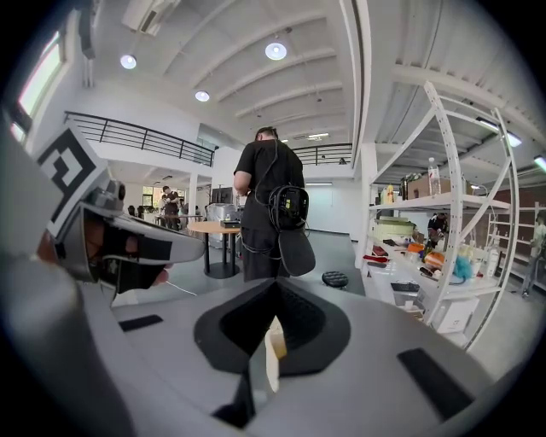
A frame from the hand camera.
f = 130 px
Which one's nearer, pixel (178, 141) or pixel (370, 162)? pixel (370, 162)
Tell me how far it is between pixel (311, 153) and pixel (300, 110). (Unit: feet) 6.9
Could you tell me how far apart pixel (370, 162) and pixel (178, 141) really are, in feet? 20.3
